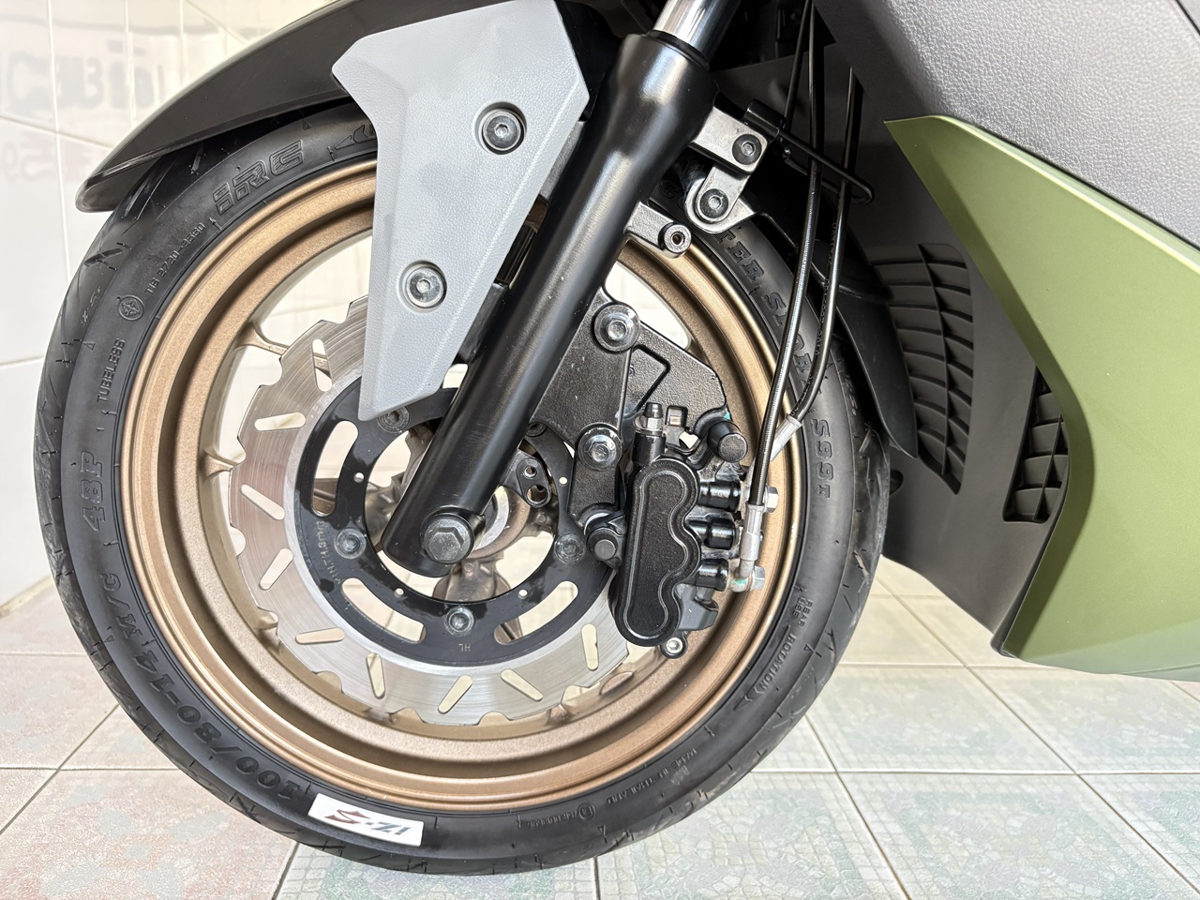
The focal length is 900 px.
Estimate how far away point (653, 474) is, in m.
0.461
